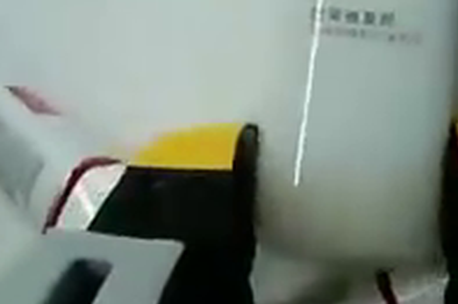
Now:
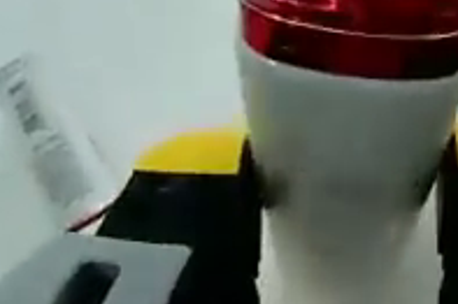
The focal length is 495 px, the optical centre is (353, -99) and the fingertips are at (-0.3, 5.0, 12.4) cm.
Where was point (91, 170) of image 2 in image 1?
[32, 136]
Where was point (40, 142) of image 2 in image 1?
out of view
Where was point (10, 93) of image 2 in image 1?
out of view
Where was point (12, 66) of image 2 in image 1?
out of view
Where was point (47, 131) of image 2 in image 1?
out of view
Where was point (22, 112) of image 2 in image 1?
out of view
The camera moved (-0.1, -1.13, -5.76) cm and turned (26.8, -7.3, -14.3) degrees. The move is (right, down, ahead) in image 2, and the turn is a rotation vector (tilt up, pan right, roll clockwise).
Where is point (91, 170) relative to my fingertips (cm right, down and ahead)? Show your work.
Same point in image 1: (32, 136)
Lens distortion: too large to triangulate
Depth ≈ 13.1 cm
Right of the camera ≈ -8.8 cm
Down from the camera ≈ 9.1 cm
From the fingertips = (right, down, depth) − fingertips = (-8.8, 9.1, 13.1) − (-0.3, 5.0, 12.4) = (-8.5, 4.1, 0.7) cm
Would closing now pinch that exact spot? no
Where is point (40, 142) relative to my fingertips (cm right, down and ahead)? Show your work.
Same point in image 1: out of view, so can't triangulate
Depth ≈ 13.2 cm
Right of the camera ≈ -10.9 cm
Down from the camera ≈ 8.5 cm
From the fingertips = (right, down, depth) − fingertips = (-10.9, 8.5, 13.2) − (-0.3, 5.0, 12.4) = (-10.6, 3.5, 0.8) cm
Would closing now pinch that exact spot? no
